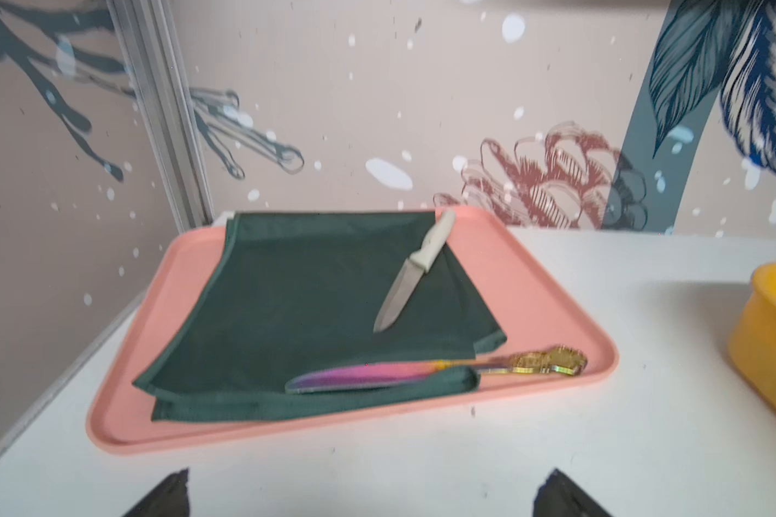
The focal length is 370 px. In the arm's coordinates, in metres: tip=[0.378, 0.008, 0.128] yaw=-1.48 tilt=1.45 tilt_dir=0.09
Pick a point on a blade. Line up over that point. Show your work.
Blade: at (407, 279)
Going straight down, the gripper lands: below the image
Offset right in the image ≈ 0.039 m
Offset up in the image ≈ 0.245 m
Image right, in the arm's axes = (cos(yaw), sin(yaw)) = (cos(-1.48), sin(-1.48)) = (0.091, -0.996)
Image up, in the arm's axes = (-sin(yaw), cos(yaw)) = (0.996, 0.091)
Move = offset right · image right + offset up · image up = 0.039 · (0.091, -0.996) + 0.245 · (0.996, 0.091) = (0.248, -0.017) m
Target = tip + move = (0.378, 0.008) + (0.248, -0.017) = (0.626, -0.009) m
Length of the move = √(0.248² + (-0.017)²) = 0.249 m
Lined up already (within 0.02 m)? 0.249 ≥ 0.02, so no
